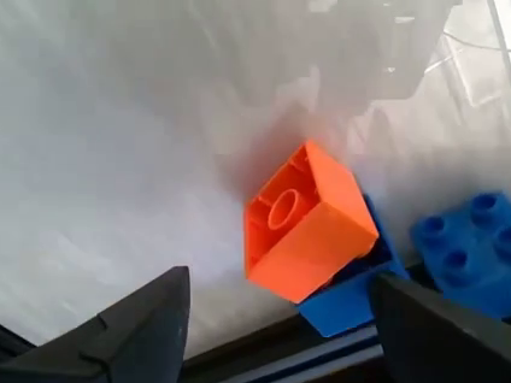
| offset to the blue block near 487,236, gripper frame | 6 cm to the right / 1 cm up / 1 cm forward |
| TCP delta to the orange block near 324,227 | 1 cm to the right / 2 cm up / 1 cm back |
